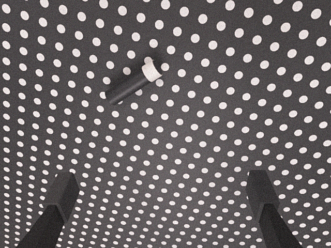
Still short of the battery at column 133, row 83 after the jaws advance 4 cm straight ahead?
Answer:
Yes.
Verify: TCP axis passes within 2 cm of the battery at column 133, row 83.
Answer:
No.
